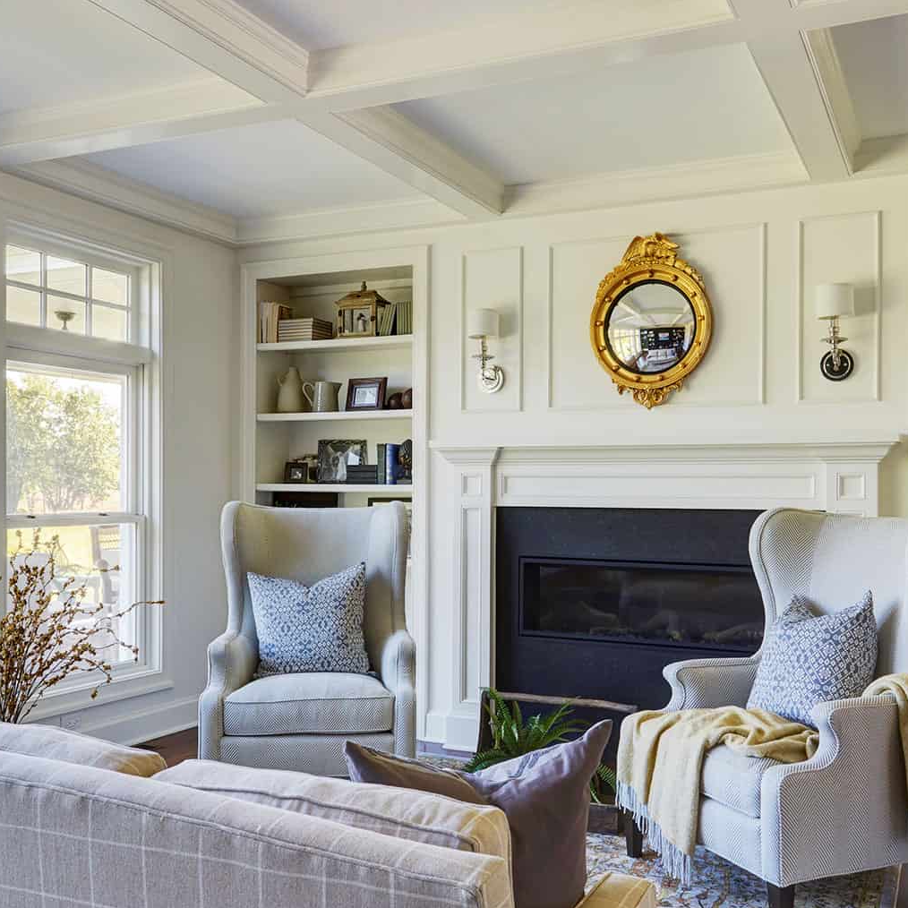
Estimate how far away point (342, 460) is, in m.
5.586
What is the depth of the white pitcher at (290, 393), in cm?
561.7
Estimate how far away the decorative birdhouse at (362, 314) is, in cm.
539.8
